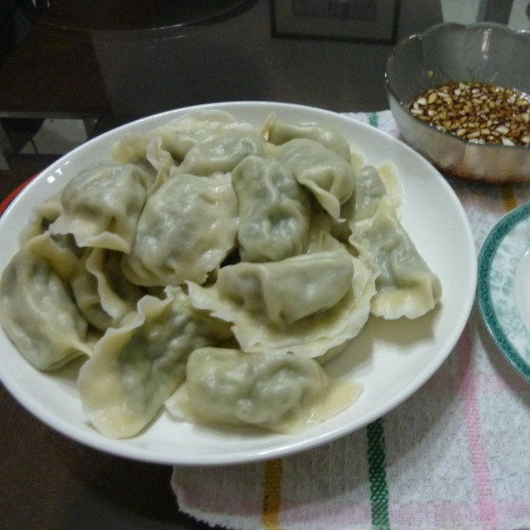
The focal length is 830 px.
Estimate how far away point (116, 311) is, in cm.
42.7
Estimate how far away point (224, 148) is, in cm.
47.9
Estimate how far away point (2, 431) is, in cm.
43.9
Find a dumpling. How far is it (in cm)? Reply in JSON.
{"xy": [258, 390], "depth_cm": 39.6}
